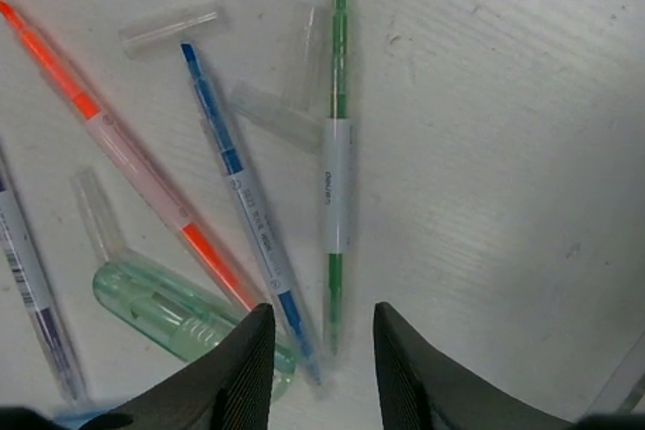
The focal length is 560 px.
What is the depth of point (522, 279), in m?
0.21
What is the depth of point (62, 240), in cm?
21.0
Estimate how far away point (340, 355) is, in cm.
22.5
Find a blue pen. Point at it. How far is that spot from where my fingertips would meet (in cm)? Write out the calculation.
Where the fingertips would meet: pixel (323, 303), depth ≈ 14.9 cm
Blue pen: pixel (250, 203), depth ≈ 19.9 cm
Ahead = object depth − fingertip depth = 19.9 − 14.9 = 5.0 cm
Right of the fingertips ≈ -2.6 cm
Down from the fingertips ≈ -3.0 cm
Distance = √(ahead² + right² + down²) = √(5.0² + (-2.6)² + (-3.0)²) = 6.4 cm
